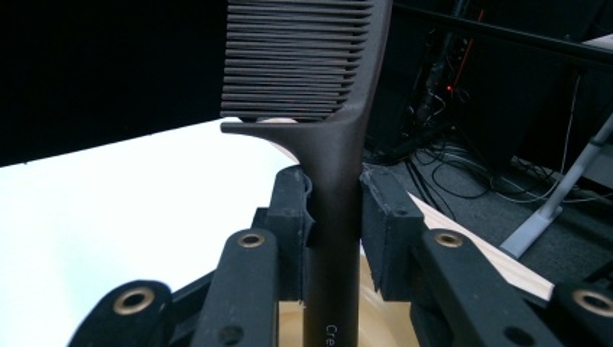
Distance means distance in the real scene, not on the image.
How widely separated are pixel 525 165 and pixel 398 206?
196.1 centimetres

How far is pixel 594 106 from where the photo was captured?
123.8 cm

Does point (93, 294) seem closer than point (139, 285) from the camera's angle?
No

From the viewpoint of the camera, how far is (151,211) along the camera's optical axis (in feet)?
0.949

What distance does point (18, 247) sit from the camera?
0.244 m

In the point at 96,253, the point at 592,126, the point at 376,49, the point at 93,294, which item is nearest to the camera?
the point at 376,49

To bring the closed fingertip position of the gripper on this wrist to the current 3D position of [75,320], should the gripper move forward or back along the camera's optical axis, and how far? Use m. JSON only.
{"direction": "forward", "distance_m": 0.090}

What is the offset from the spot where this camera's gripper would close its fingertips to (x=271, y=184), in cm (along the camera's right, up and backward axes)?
(-4.6, -0.6, -22.7)

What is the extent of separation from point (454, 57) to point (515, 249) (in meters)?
1.001

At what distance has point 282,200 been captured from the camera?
81 mm

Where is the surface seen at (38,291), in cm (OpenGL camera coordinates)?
(-18.6, -8.2, -21.7)

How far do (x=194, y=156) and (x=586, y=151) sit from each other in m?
1.414

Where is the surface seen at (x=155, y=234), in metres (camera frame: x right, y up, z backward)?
(-0.129, -0.053, -0.267)

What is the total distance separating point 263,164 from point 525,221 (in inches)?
53.90

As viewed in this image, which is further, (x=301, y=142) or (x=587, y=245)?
(x=587, y=245)

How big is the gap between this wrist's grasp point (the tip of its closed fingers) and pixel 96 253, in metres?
0.227

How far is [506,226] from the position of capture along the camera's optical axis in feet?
4.360

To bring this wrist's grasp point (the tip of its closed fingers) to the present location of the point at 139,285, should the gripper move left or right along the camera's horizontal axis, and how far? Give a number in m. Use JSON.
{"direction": "left", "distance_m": 0.041}

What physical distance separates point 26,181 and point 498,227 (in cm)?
149.5

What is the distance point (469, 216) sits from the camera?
136.2 centimetres

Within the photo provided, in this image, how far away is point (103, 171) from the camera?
0.330 metres

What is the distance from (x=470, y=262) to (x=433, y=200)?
4.849 ft

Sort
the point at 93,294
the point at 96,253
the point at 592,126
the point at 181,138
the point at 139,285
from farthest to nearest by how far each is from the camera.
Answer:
the point at 592,126 > the point at 181,138 > the point at 96,253 > the point at 93,294 > the point at 139,285

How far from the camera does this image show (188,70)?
20.12 inches

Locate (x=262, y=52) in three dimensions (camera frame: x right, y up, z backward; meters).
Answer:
(-0.013, 0.035, -0.092)

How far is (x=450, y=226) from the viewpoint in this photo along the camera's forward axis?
1.119ft

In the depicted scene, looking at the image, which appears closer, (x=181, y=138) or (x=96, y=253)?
(x=96, y=253)
